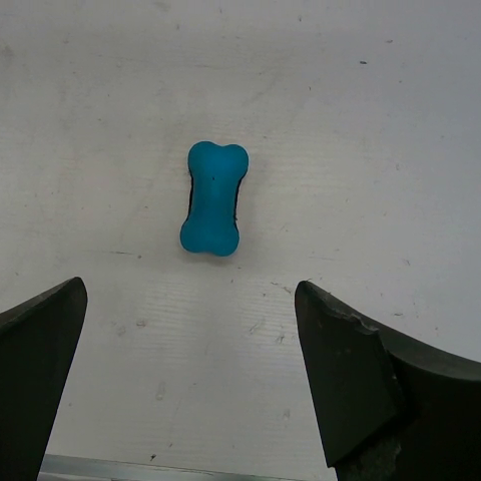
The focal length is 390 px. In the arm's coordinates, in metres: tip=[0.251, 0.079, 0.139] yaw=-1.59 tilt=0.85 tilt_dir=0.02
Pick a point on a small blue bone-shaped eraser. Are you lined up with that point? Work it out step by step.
Small blue bone-shaped eraser: at (217, 167)
Going straight down, the gripper lands at: (205, 263)
Gap right in the picture: about 0.009 m
Gap up in the picture: about 0.063 m
Picture right, in the arm's axes = (cos(yaw), sin(yaw)) = (cos(-1.59), sin(-1.59)) = (-0.019, -1.000)
Picture up, in the arm's axes = (-sin(yaw), cos(yaw)) = (1.000, -0.019)
Move = gap right * picture right + gap up * picture up = 0.009 * (-0.019, -1.000) + 0.063 * (1.000, -0.019) = (0.063, -0.010) m
Target = tip + move = (0.251, 0.079) + (0.063, -0.010) = (0.314, 0.069) m
Length of the move = sqrt(0.063^2 + (-0.010)^2) = 0.064 m
Lined up (within 0.02 m)? 0.064 >= 0.02, so no
